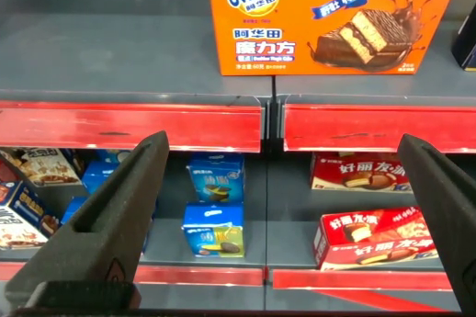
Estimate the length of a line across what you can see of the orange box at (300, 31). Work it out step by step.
True span ≈ 17.1 cm
Endpoints: (214, 31), (435, 31)
Span in pixels = 435 − 214 = 221 px
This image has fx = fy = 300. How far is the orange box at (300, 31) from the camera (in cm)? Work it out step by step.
Depth = focal length × true span ÷ span in pixels = 300 × 17.1 ÷ 221 = 23.2 cm
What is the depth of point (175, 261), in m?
0.530
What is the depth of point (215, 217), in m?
0.466
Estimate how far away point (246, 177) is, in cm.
64.7
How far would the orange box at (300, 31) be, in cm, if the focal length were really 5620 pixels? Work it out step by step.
Depth = focal length × true span ÷ span in pixels = 5620 × 17.1 ÷ 221 = 434.9 cm
